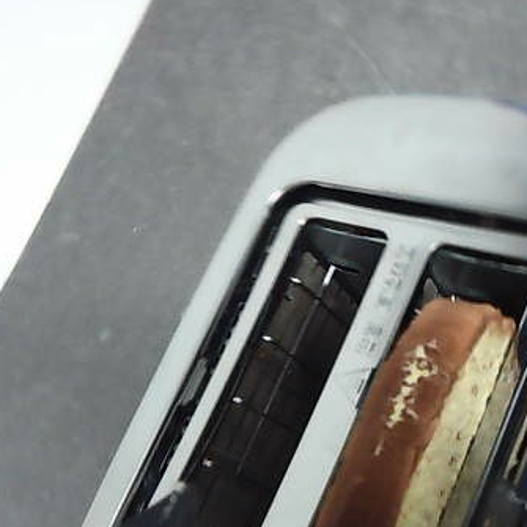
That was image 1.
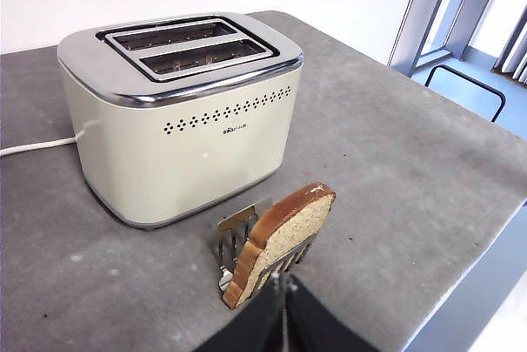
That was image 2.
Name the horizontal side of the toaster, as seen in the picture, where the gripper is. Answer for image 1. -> Left
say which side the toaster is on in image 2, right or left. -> Left
